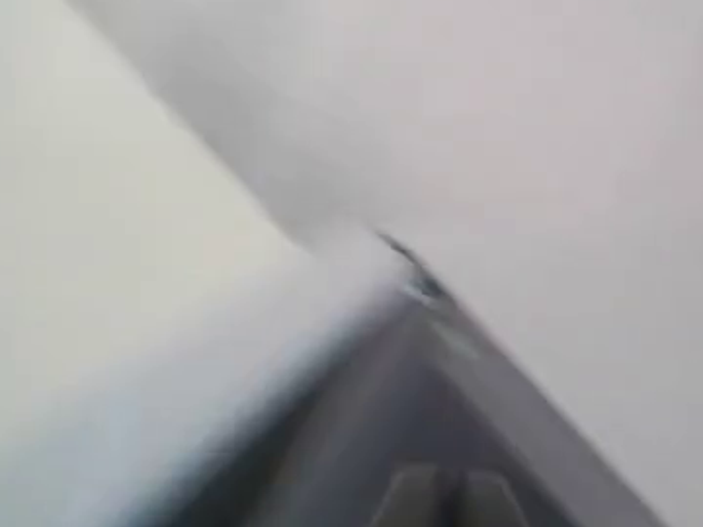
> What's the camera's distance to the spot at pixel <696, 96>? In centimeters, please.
62.6 centimetres
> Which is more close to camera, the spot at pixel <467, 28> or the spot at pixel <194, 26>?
the spot at pixel <467, 28>
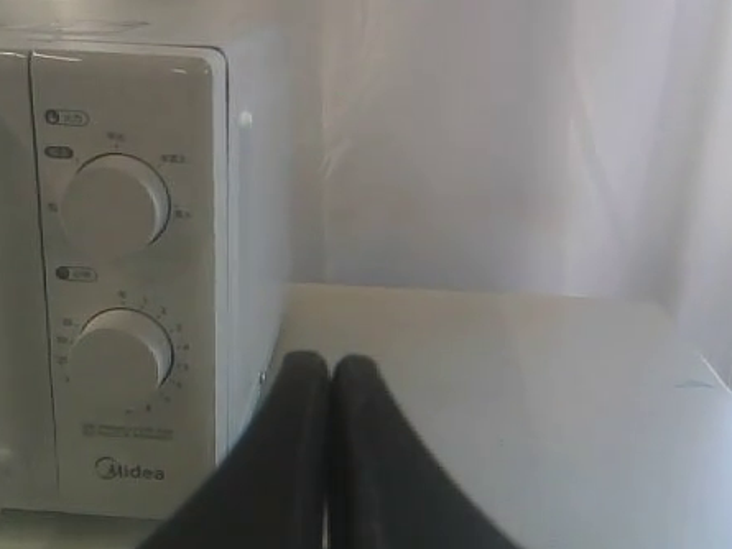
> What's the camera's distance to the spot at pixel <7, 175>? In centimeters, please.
31.4 centimetres
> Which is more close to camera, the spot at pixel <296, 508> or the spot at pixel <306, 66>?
the spot at pixel <296, 508>
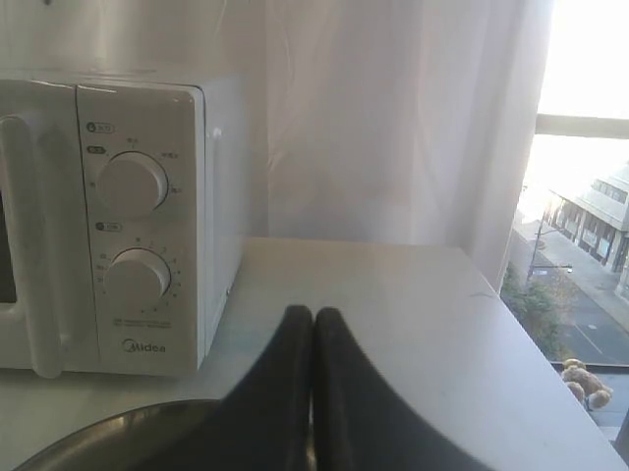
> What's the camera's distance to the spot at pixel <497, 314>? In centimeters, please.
50.1 centimetres
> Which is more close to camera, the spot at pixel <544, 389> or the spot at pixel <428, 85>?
the spot at pixel <544, 389>
